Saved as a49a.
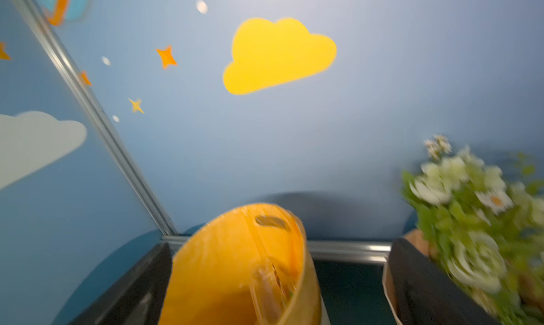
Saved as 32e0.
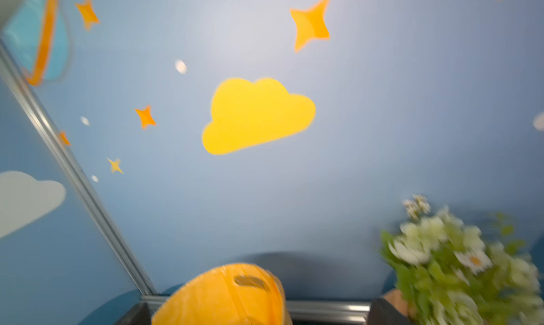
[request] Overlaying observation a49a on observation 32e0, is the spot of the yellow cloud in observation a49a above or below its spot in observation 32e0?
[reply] above
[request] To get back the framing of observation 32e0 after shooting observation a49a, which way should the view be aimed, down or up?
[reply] up
